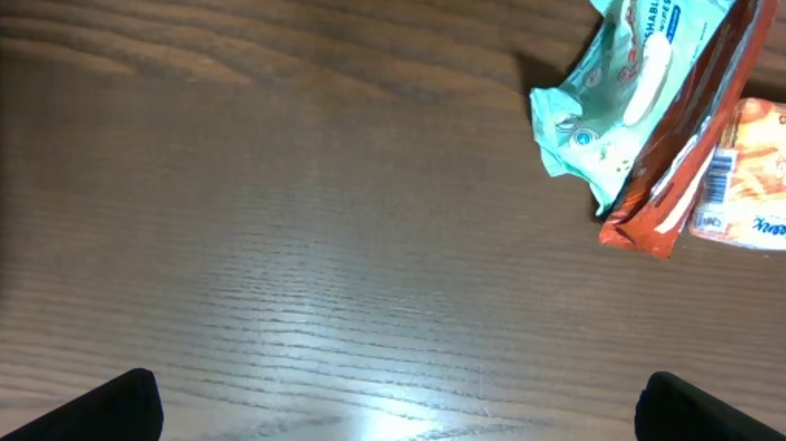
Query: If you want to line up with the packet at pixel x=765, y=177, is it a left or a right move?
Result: Right.
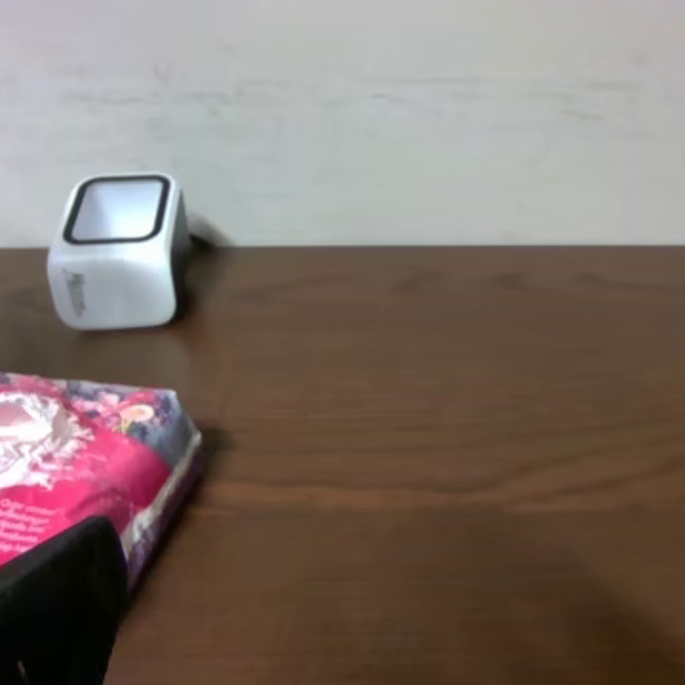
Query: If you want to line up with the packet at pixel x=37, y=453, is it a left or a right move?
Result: Left.
